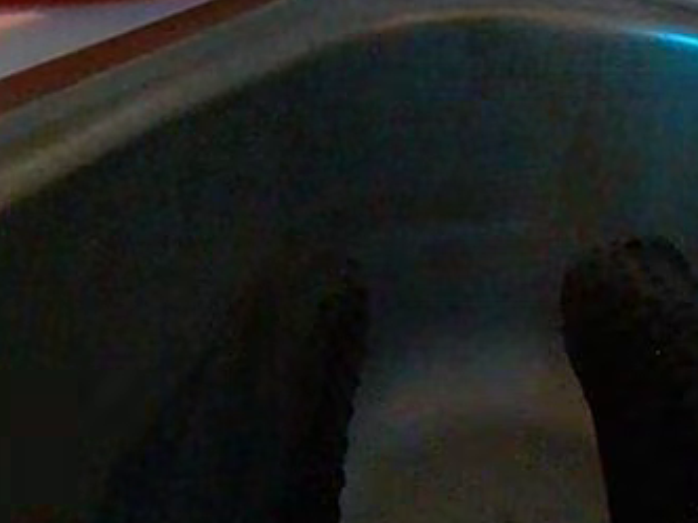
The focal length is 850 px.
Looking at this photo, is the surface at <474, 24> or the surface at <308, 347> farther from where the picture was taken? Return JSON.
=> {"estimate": "surface at <474, 24>"}
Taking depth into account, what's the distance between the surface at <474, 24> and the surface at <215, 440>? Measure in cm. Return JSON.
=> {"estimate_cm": 23.9}
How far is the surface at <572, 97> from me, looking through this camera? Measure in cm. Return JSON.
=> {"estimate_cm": 29.3}
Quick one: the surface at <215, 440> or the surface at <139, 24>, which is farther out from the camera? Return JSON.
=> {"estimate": "surface at <139, 24>"}
